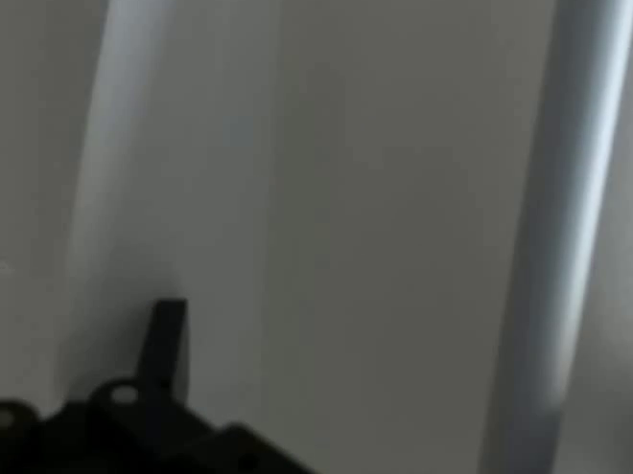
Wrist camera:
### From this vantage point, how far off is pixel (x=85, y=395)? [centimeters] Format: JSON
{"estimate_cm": 14.4}

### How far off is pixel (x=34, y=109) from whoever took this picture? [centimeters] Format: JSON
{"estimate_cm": 15.2}

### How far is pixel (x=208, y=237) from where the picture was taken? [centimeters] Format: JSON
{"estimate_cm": 16.0}

